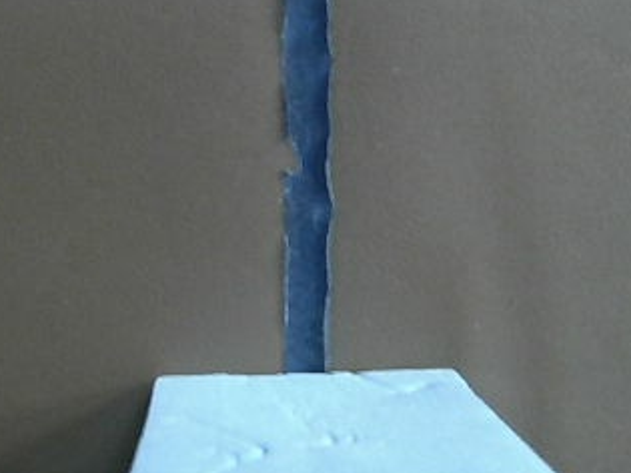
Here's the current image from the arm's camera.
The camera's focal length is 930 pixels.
| the surface at column 55, row 421 z distance from camera | 0.183 m |
| the surface at column 271, row 165 distance to camera | 0.181 m |
| camera depth of the surface at column 281, row 193 | 0.182 m |
| the surface at column 439, row 291 depth | 0.187 m |
